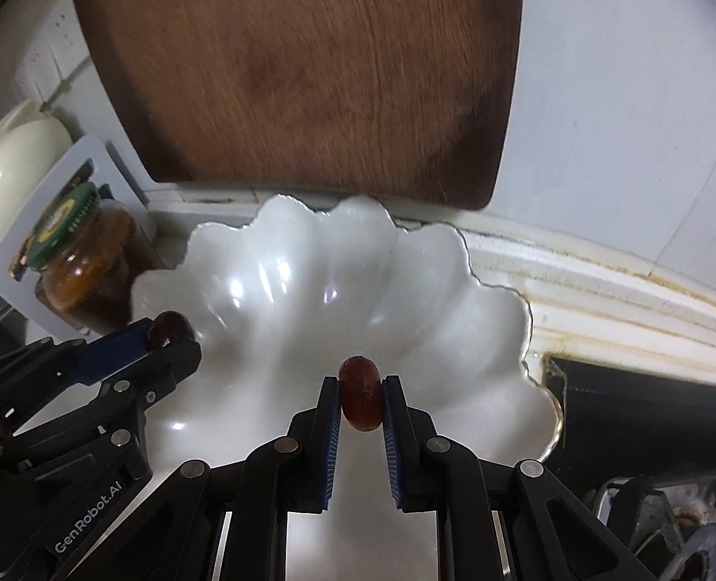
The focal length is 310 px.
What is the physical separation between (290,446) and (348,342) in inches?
5.55

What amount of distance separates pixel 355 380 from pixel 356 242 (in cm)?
12.1

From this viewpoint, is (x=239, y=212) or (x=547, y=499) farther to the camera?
(x=239, y=212)

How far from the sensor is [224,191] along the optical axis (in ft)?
0.857

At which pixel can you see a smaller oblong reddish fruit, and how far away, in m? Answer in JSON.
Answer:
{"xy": [360, 399], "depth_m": 0.110}

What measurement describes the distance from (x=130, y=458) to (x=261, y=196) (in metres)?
0.233

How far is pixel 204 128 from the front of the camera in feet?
0.524

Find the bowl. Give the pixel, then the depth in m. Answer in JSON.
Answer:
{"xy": [281, 283], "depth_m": 0.231}

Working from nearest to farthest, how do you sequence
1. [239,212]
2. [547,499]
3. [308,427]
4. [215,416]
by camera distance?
[547,499], [308,427], [215,416], [239,212]

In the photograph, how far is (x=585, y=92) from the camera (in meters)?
0.100

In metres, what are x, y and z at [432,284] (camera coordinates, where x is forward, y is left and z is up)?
(0.196, -0.048, 0.004)

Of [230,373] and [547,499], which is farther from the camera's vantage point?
[230,373]

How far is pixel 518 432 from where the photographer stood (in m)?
0.129

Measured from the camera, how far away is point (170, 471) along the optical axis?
0.529ft

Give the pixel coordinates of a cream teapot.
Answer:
(14, 172)

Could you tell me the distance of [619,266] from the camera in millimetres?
176

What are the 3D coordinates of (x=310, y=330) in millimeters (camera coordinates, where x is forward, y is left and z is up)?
(223, 35, -29)

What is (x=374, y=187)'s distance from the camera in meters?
0.165

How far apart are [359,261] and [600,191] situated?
0.566 feet

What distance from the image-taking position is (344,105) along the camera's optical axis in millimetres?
128
